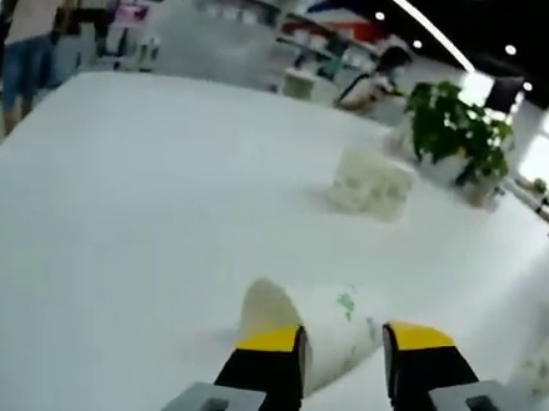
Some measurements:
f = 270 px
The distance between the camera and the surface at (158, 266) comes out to 20 centimetres.
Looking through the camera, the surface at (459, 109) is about 55 centimetres away.
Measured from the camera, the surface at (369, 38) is 490 centimetres away.
